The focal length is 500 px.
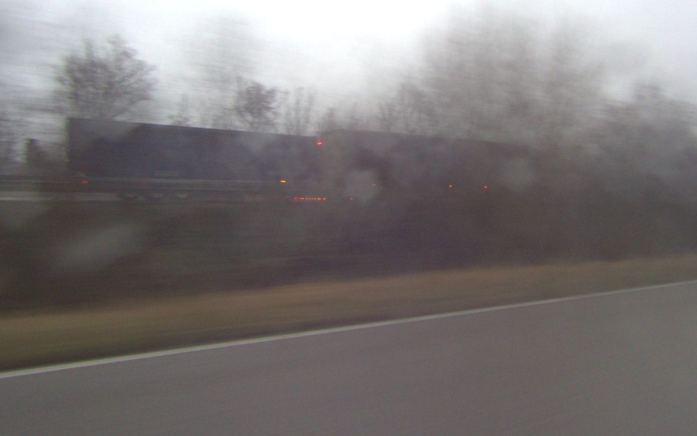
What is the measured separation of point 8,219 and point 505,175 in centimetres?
1155

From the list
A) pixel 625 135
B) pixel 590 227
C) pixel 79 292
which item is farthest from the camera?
pixel 625 135

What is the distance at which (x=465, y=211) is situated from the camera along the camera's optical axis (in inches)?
502

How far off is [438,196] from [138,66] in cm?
811

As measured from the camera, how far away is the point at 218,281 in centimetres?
1028

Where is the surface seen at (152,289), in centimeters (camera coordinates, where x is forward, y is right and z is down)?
(944, -363, 126)

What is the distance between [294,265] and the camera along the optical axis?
34.9ft

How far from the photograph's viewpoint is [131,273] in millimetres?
9035

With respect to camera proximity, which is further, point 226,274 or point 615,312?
point 226,274

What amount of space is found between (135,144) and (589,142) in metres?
13.1

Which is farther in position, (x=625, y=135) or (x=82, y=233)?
(x=625, y=135)

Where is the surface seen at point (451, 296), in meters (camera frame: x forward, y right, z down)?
(7.54, 1.56, 1.14)

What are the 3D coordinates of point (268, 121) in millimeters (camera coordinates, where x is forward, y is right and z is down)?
(12449, -2001, -2320)

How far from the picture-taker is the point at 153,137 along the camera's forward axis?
13159mm

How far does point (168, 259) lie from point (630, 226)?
44.8 ft

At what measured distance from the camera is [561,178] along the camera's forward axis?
49.3 feet

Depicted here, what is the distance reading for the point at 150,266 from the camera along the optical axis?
31.7 ft

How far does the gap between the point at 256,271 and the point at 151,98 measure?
20.4 feet

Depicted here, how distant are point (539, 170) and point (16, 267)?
13693 mm

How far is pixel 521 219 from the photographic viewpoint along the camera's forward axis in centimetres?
1340

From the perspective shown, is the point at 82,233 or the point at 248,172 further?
the point at 248,172

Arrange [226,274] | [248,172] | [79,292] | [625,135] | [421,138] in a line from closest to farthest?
1. [79,292]
2. [226,274]
3. [421,138]
4. [625,135]
5. [248,172]

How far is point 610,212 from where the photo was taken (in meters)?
15.3
